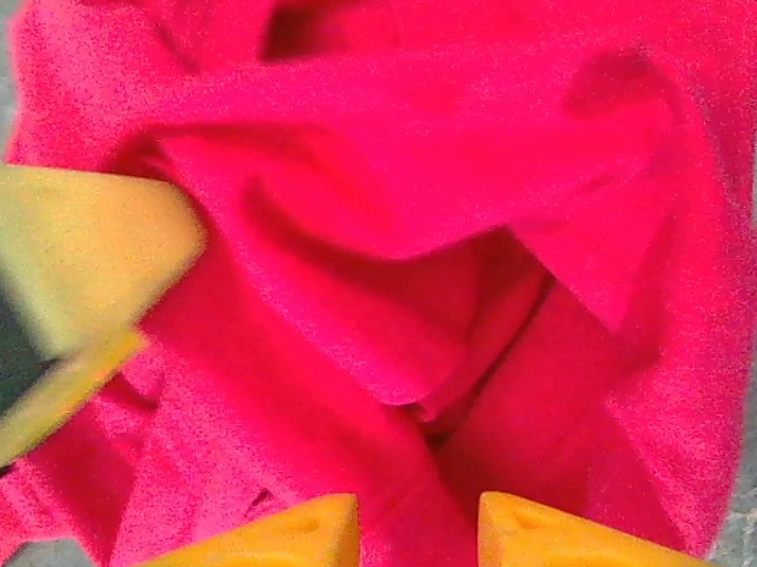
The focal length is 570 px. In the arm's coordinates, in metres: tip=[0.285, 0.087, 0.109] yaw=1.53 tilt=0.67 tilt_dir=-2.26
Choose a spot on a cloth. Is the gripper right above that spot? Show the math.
Cloth: at (466, 181)
Spot straight below the gripper: (560, 419)
Gap right in the picture ≈ -0.002 m
Gap up in the picture ≈ 0.058 m
Picture right, in the arm's axes = (cos(yaw), sin(yaw)) = (cos(1.53), sin(1.53)) = (0.041, 0.999)
Picture up, in the arm's axes = (-sin(yaw), cos(yaw)) = (-0.999, 0.041)
Move = gap right × picture right + gap up × picture up = -0.002 × (0.041, 0.999) + 0.058 × (-0.999, 0.041) = (-0.058, 0.000) m
Goal = tip + move = (0.285, 0.087) + (-0.058, 0.000) = (0.227, 0.087) m
Length of the move = √((-0.058)² + 0.000²) = 0.058 m
Lined up (within 0.02 m)? 0.058 ≥ 0.02, so no
